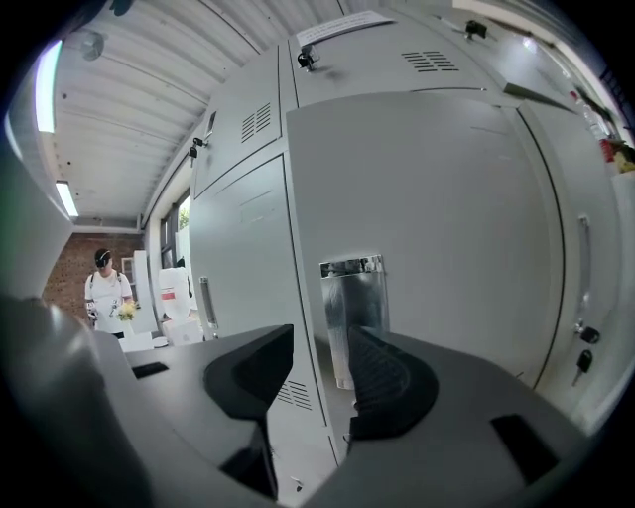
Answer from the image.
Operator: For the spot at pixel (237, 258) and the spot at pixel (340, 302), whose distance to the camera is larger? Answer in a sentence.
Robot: Depth comparison of the spot at pixel (237, 258) and the spot at pixel (340, 302): the farther is the spot at pixel (237, 258).
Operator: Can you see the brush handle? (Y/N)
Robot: N
